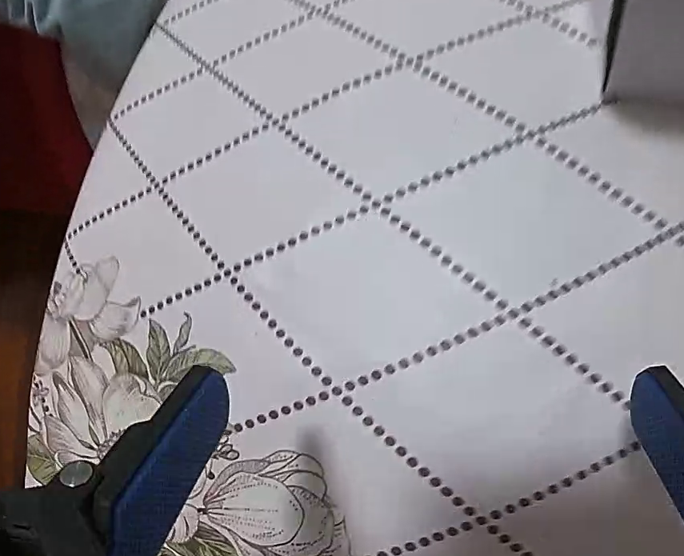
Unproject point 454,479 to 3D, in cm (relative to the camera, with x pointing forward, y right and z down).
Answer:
(14.1, 3.2, 6.3)

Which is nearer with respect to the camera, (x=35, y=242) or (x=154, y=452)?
(x=154, y=452)

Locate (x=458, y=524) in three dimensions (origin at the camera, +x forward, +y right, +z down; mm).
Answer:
(137, 33, 78)

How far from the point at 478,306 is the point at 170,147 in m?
0.156

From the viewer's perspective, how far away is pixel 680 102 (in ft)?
0.485

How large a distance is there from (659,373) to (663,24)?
109 millimetres

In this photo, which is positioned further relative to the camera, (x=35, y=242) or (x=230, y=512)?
(x=35, y=242)

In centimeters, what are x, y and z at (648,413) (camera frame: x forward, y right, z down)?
(9.7, 7.1, 3.4)

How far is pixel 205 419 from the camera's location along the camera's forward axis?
108mm

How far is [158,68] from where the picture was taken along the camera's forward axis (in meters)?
0.240

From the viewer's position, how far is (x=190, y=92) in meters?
0.224

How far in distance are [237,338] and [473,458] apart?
91 mm

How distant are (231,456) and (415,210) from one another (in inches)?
4.32

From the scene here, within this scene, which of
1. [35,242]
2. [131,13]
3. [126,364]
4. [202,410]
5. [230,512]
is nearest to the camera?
[202,410]

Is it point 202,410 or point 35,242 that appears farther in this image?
point 35,242

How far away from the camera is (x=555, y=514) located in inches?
5.05

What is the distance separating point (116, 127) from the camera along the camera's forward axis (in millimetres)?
234

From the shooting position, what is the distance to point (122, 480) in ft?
0.249

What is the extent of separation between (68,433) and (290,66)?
195mm

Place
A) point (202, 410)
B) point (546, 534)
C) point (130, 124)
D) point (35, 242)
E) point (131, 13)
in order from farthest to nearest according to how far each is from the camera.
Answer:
1. point (35, 242)
2. point (131, 13)
3. point (130, 124)
4. point (546, 534)
5. point (202, 410)

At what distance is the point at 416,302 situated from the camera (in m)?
0.161

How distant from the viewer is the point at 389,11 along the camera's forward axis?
0.671 ft

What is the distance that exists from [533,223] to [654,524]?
11.0cm
